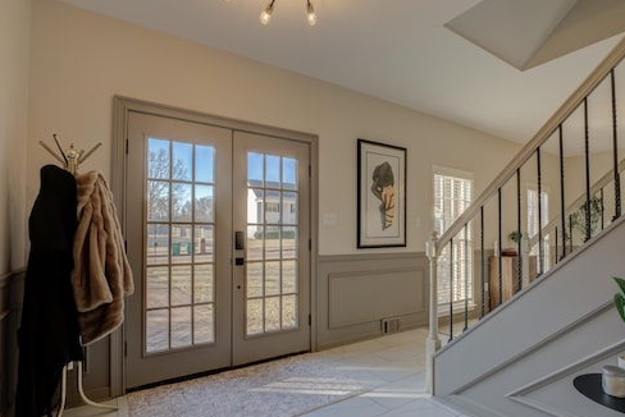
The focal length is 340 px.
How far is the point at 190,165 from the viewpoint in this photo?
9.65ft

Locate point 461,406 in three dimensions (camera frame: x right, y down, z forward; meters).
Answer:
(1.02, 1.35, 2.23)

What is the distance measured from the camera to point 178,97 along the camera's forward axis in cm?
293

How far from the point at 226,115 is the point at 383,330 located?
2875mm

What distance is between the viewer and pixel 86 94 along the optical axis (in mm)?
2616

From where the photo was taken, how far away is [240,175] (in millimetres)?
3164

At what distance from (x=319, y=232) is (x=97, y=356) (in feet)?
6.91

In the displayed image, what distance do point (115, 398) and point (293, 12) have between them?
10.2 feet

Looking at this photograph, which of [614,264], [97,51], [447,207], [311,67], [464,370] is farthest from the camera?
[447,207]

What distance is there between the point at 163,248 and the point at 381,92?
2826mm

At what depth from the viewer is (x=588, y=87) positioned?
5.56 ft

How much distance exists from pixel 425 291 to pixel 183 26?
3.82 metres

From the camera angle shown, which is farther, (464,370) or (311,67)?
(311,67)

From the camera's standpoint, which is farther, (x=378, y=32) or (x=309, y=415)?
(x=378, y=32)

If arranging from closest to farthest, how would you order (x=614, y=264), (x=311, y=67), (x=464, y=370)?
(x=614, y=264) → (x=464, y=370) → (x=311, y=67)

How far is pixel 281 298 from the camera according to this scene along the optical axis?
333cm

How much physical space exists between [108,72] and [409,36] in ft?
7.73

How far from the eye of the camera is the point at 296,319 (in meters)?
3.40

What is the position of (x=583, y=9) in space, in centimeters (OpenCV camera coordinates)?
(225, -165, 284)

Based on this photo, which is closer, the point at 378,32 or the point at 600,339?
the point at 600,339

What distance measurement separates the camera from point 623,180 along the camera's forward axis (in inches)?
233

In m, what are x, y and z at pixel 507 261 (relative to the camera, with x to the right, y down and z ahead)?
(2.95, 0.80, 4.99)

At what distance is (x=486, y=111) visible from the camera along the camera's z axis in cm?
448
